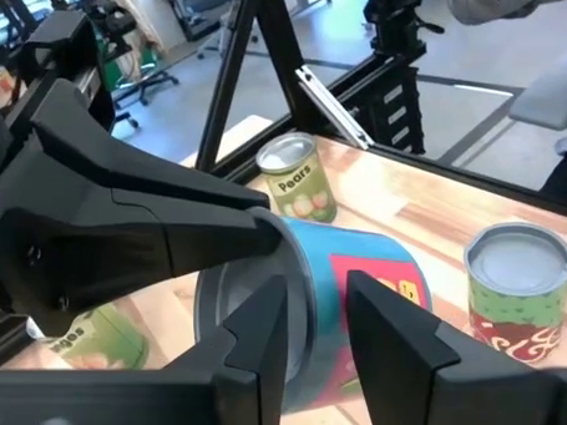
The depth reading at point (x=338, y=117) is 593 mm.
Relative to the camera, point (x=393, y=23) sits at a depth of 688 mm.
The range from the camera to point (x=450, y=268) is 380 mm.
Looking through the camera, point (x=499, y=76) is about 2101 mm away.
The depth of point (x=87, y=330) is 359 mm.
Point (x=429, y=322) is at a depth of 74 mm.
